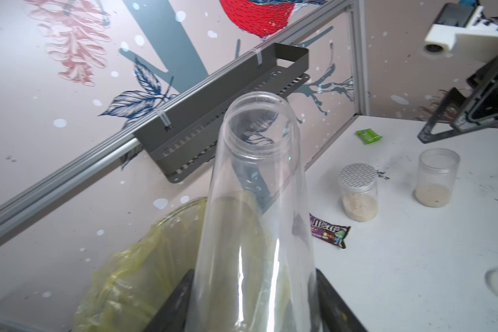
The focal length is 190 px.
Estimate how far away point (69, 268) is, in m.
0.420
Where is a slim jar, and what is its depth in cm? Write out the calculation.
Pixel: (438, 178)
Endpoints: (429, 207), (441, 148)
Apparent size = √((441 - 429)² + (207 - 148)²) = 60 px
Real size ≈ 13.4 cm
Depth = focal length × real size / apparent size = 190 × 13.4 / 60 = 42.4 cm
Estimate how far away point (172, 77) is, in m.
0.447
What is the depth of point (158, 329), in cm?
6.2
